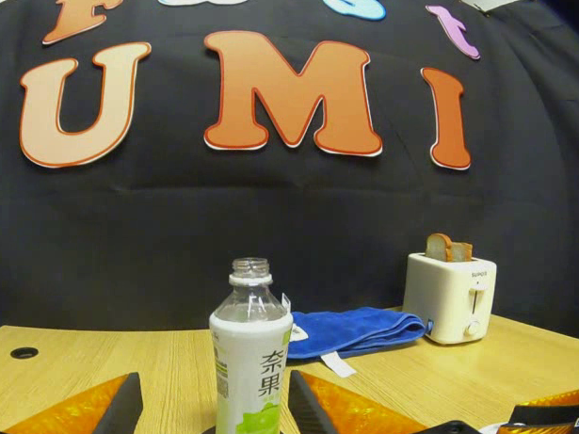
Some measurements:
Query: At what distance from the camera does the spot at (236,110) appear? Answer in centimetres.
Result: 54.9
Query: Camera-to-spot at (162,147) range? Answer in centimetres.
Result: 51.5
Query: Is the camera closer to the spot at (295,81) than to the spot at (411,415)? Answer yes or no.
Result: no
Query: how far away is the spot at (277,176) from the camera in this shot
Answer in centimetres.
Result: 57.2
